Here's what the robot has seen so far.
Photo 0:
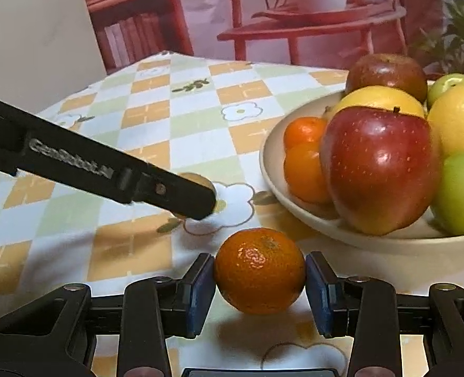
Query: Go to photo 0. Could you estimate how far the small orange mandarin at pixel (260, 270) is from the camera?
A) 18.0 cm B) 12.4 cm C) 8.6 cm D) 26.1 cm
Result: B
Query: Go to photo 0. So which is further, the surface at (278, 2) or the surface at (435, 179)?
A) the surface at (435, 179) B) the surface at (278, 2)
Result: B
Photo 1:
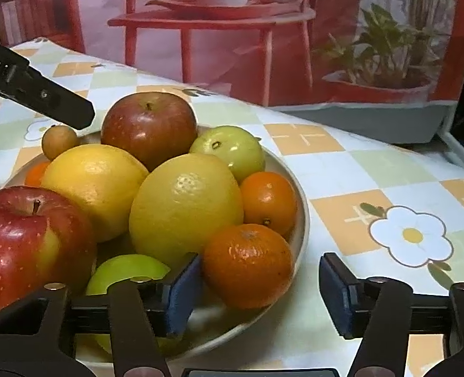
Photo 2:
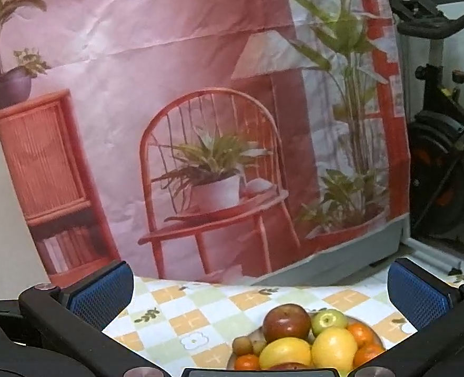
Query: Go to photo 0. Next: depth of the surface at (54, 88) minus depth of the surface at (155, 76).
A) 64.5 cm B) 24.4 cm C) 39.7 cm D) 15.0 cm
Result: A
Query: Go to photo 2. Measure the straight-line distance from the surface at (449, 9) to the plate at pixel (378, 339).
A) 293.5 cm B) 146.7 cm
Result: B
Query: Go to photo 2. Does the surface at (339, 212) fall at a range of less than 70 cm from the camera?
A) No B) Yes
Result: A
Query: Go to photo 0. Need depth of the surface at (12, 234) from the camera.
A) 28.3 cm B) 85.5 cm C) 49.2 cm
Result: A
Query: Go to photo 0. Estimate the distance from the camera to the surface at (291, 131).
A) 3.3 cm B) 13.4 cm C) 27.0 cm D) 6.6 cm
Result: C
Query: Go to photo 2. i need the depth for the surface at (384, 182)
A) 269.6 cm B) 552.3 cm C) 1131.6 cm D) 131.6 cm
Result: D
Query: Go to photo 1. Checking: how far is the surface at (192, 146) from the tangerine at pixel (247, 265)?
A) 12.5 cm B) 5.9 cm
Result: A
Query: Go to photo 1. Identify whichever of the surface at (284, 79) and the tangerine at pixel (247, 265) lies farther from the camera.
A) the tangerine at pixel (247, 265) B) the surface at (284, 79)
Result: B
